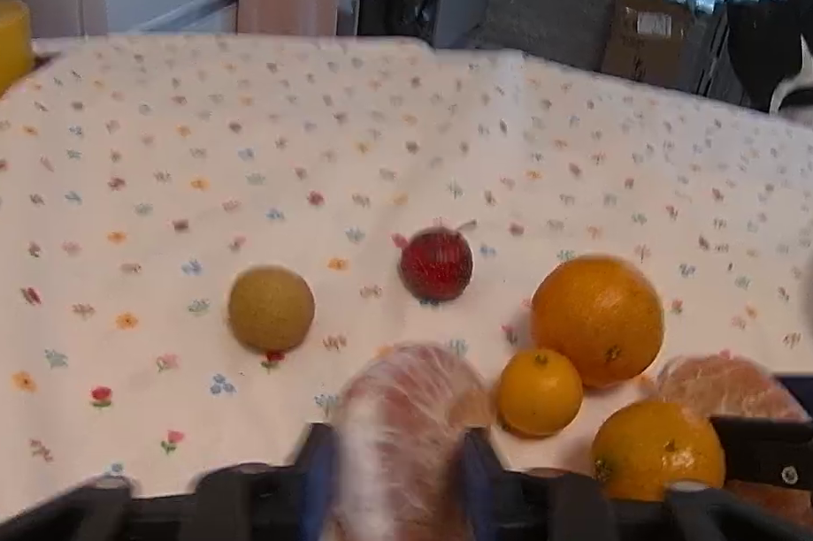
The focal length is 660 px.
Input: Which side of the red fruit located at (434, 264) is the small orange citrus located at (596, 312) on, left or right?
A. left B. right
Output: B
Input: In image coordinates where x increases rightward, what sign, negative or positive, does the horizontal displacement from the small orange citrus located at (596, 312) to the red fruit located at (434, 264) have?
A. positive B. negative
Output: B
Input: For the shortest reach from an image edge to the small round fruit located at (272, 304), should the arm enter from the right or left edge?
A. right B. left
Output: B
